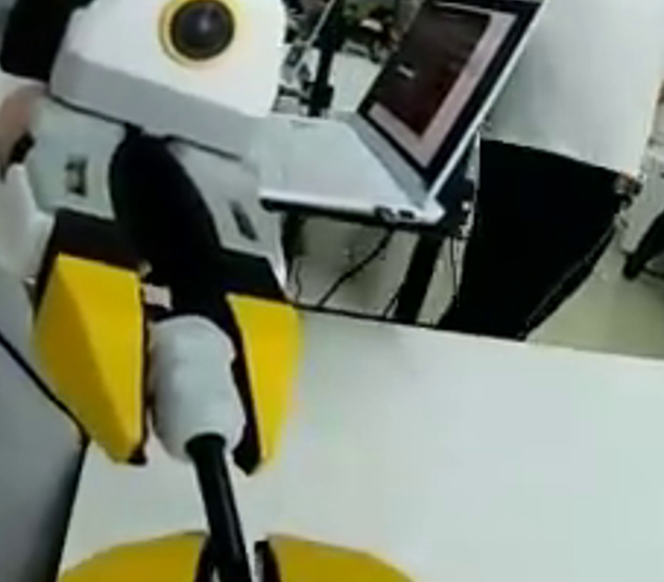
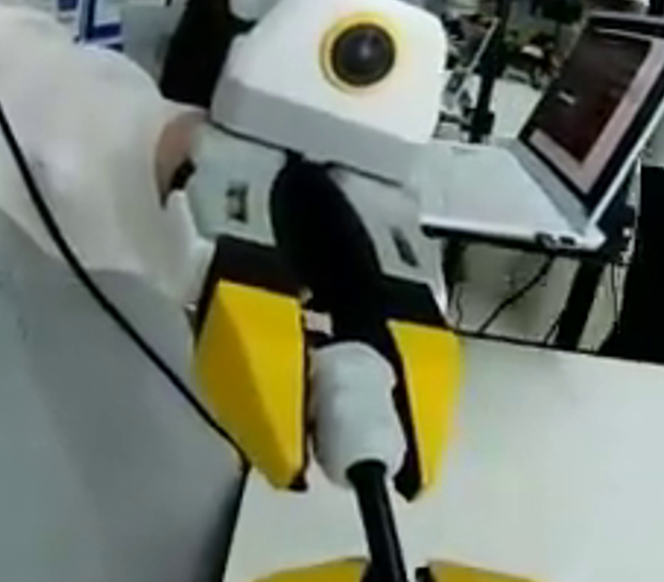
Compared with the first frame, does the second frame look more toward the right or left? left
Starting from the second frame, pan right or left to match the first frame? right
